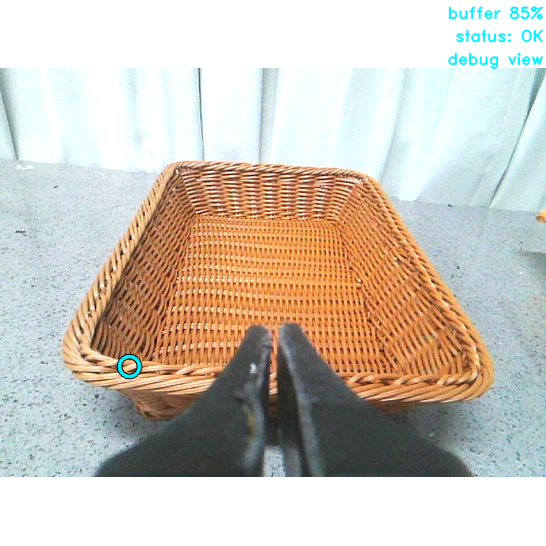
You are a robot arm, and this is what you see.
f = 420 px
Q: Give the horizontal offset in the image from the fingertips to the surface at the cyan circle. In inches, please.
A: left by 2.8
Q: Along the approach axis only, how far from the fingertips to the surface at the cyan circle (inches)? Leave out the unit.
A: 3.2
